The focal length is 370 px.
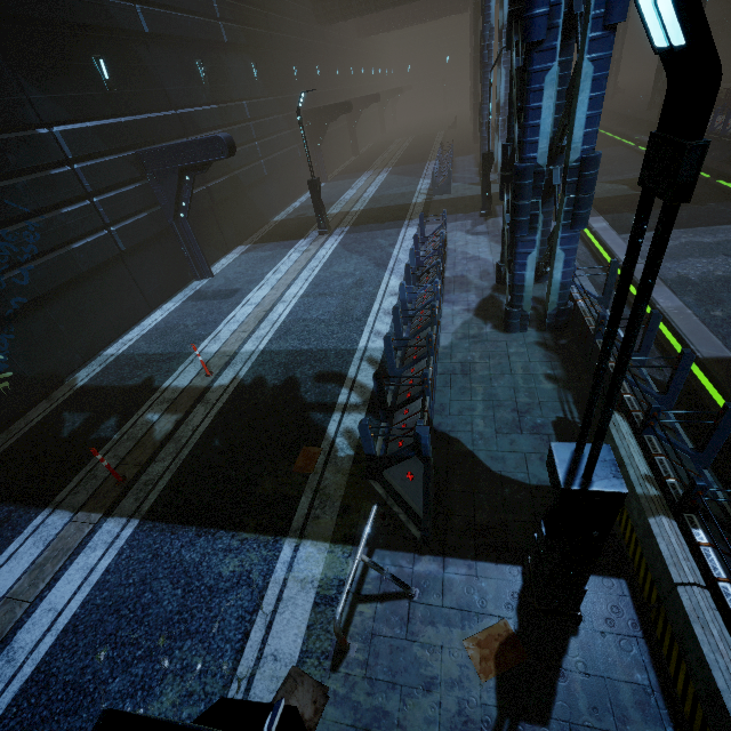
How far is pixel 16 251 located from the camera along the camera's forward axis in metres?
9.48

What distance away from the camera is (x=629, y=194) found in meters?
18.4

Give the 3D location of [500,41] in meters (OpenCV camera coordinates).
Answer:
(6.84, -16.36, 18.47)

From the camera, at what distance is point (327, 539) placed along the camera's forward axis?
5.51 metres

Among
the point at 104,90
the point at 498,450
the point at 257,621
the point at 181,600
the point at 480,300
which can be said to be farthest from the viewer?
the point at 104,90

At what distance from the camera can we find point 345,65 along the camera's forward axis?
37406 millimetres

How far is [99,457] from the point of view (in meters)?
6.73

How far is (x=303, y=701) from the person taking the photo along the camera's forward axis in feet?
13.3

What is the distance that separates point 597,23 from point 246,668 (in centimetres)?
1003

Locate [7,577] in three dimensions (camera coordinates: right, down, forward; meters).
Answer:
(-5.81, 3.44, 5.93)

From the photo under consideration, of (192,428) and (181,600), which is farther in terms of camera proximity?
(192,428)

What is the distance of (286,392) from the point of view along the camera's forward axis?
336 inches

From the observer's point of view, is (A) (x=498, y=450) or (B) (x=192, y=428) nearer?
(A) (x=498, y=450)

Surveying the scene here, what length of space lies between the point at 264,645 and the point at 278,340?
7.39 metres

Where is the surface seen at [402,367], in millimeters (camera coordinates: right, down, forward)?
(801, 37, 7891)

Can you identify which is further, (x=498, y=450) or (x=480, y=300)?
(x=480, y=300)

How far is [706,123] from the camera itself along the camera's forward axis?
4.80ft

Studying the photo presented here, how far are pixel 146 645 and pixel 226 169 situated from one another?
19.2 metres

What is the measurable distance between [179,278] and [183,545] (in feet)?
40.7

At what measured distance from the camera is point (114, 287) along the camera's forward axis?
1238 cm

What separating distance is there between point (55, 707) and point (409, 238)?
618 inches

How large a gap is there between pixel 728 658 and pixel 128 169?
17.5 m

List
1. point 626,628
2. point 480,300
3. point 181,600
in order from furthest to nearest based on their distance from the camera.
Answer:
point 480,300, point 181,600, point 626,628
